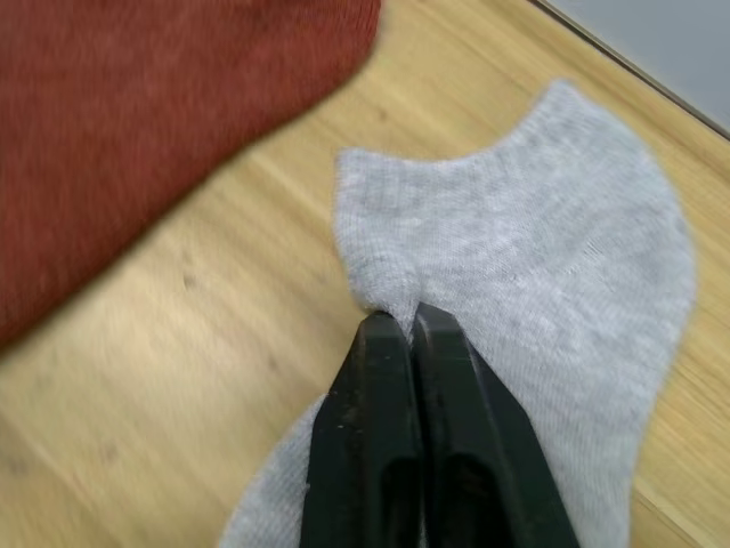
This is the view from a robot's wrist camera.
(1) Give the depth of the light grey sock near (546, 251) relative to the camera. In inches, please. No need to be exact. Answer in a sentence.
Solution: It's roughly 5 inches from the lens.
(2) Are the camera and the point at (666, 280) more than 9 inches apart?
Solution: no
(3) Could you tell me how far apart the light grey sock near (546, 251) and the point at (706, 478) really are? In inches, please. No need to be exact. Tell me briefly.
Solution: approx 3 inches
